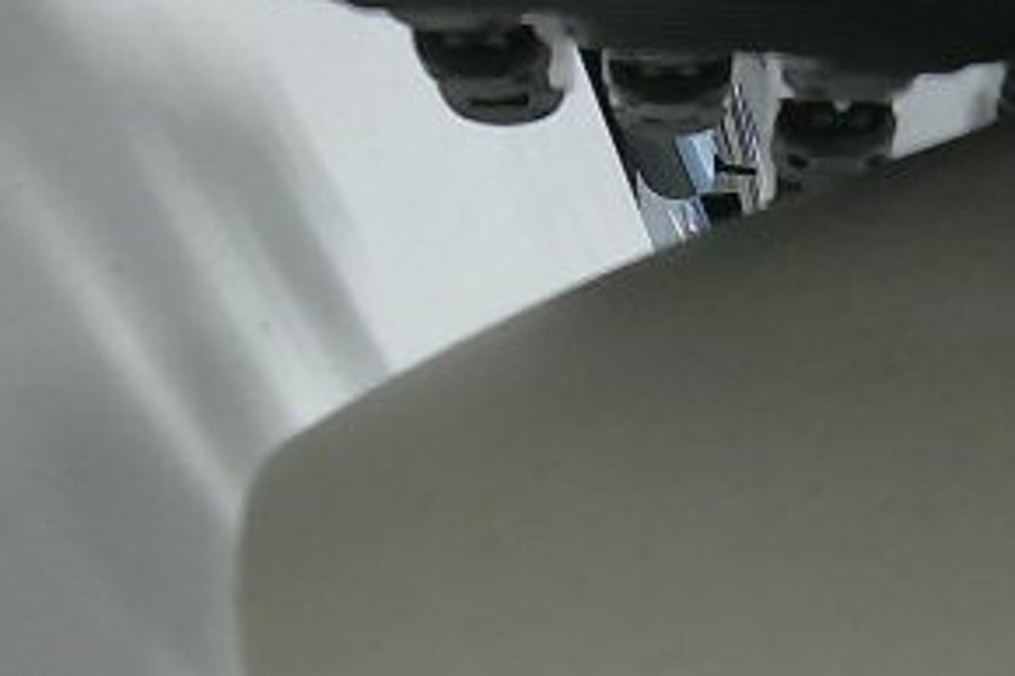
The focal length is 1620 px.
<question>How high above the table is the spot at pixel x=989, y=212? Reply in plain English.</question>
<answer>Its height is 10.6 cm.</answer>
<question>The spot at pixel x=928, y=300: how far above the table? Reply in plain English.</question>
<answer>Its height is 10.0 cm.</answer>
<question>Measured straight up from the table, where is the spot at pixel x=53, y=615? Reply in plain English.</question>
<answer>It's 0.0 cm up.</answer>
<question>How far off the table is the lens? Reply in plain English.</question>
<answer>The camera is at 10.0 cm.</answer>
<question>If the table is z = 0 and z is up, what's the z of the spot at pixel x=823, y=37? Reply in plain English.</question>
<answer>It's 9.8 cm up.</answer>
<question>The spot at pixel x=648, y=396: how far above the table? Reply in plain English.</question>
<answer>It's 7.8 cm up.</answer>
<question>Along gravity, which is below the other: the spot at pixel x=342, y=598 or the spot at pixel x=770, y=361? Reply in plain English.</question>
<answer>The spot at pixel x=342, y=598 is lower.</answer>
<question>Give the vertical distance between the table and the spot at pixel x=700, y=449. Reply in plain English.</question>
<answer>It's 8.1 cm up.</answer>
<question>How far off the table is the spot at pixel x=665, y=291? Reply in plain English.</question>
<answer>Its height is 8.0 cm.</answer>
